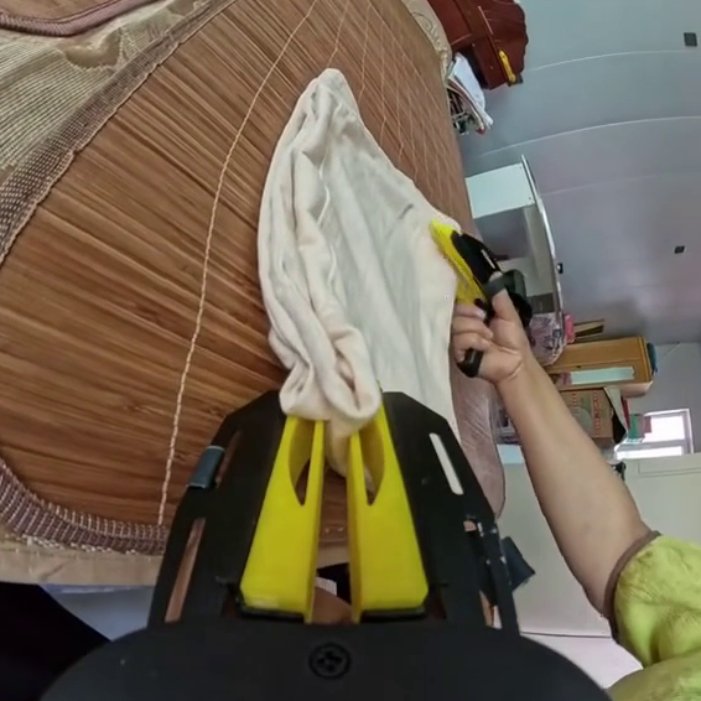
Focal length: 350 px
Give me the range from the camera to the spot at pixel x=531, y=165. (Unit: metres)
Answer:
roughly 2.961 metres
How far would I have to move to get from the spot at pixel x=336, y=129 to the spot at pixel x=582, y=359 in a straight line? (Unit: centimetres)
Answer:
roughly 576.9 centimetres
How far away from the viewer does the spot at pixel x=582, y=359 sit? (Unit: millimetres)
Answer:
roughly 4846 millimetres
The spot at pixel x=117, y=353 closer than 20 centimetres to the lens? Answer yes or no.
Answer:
yes
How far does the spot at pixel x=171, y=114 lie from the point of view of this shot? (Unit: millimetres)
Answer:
roughly 221 millimetres
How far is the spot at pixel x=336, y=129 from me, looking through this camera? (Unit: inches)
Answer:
roughly 15.8 inches
